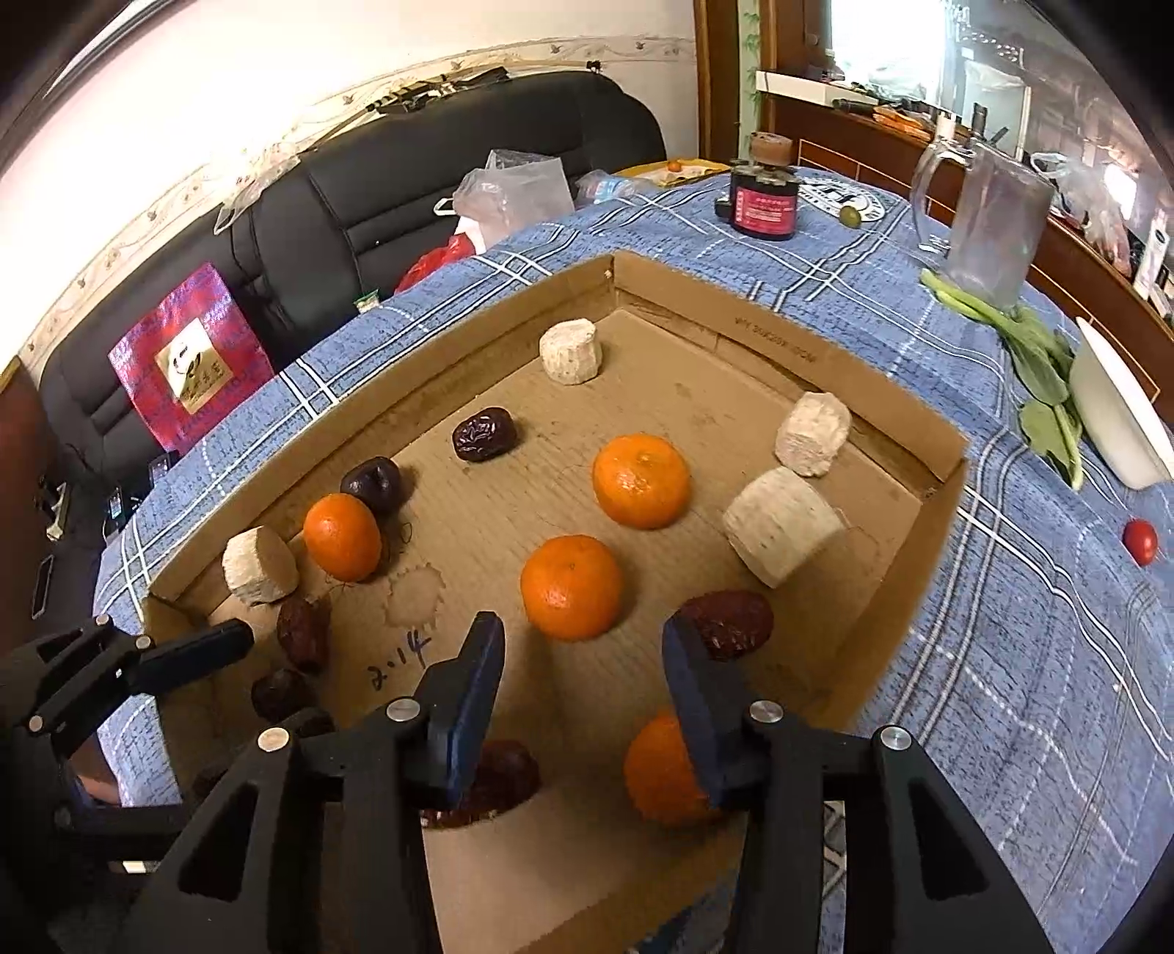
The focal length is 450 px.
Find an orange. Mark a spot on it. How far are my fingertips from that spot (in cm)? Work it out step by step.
Where the fingertips would meet: pixel (583, 630), depth ≈ 12.9 cm
Orange: pixel (572, 584), depth ≈ 12.7 cm
Forward = object depth − fingertip depth = 12.7 − 12.9 = -0.2 cm
Right of the fingertips ≈ -0.3 cm
Down from the fingertips ≈ -1.4 cm
Distance = √(forward² + right² + down²) = √((-0.2)² + (-0.3)² + (-1.4)²) = 1.4 cm
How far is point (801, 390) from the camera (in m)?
0.18
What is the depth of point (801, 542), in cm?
12.4
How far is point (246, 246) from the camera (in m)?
0.64
